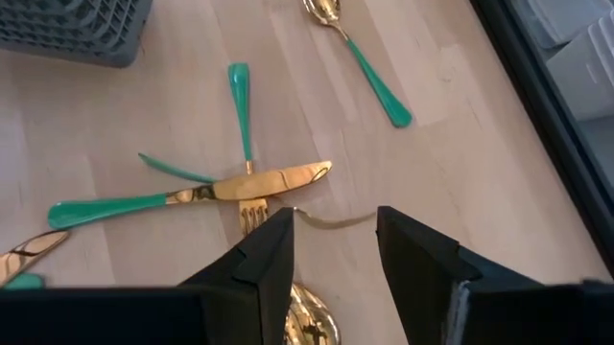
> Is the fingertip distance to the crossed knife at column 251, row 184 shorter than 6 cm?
nope
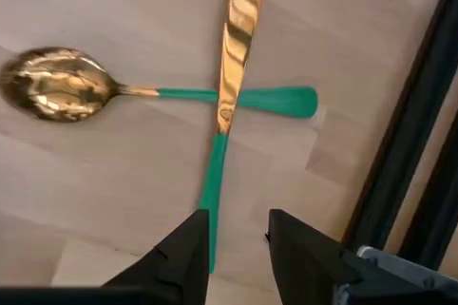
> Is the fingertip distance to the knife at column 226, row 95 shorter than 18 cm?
yep
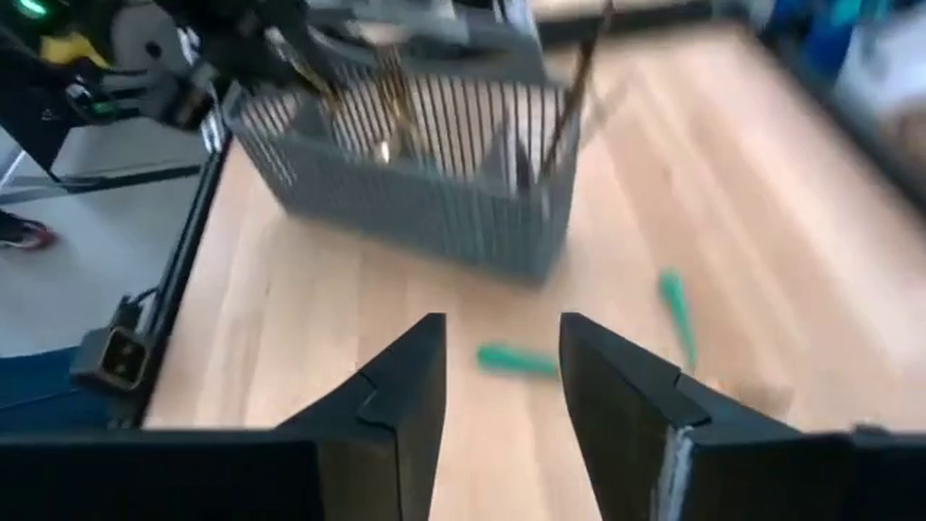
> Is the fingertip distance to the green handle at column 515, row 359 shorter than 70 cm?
yep
